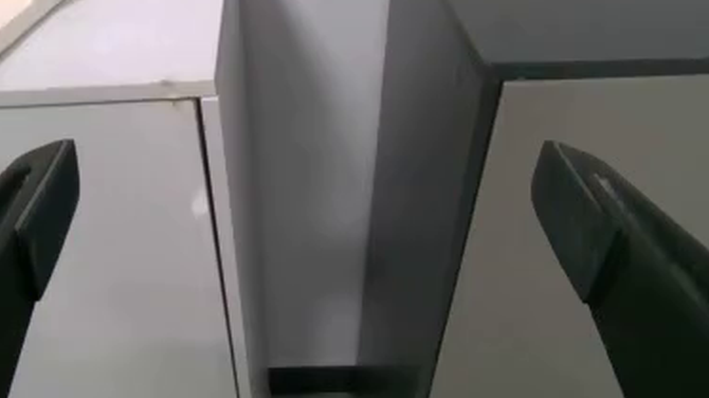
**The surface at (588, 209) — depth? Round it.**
0.11 m

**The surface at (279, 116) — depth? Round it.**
0.79 m

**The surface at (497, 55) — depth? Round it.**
0.41 m

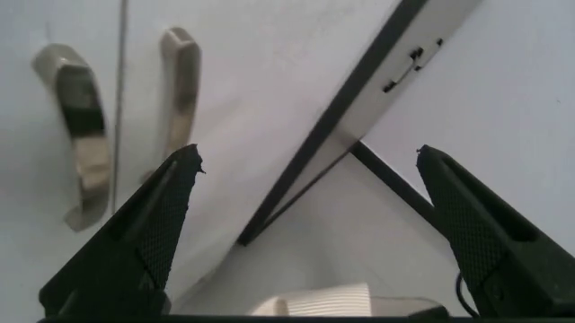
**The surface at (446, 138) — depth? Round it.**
1.16 m

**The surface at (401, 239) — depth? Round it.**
1.29 m

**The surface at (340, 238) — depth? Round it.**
1.15 m

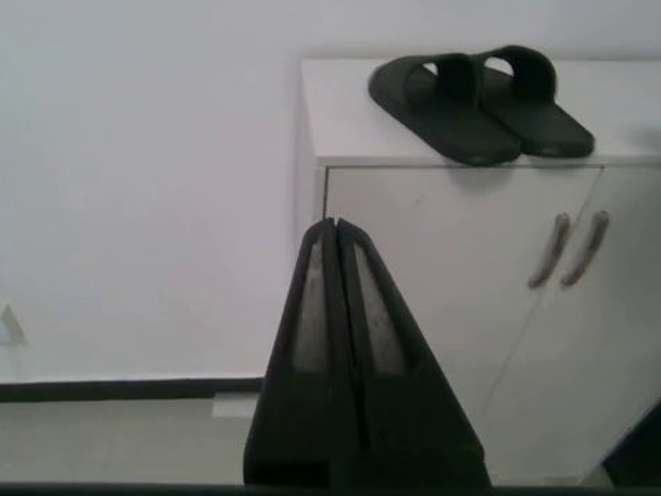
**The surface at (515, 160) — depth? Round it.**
0.43 m

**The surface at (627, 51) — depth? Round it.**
0.72 m

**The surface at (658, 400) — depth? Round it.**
0.74 m

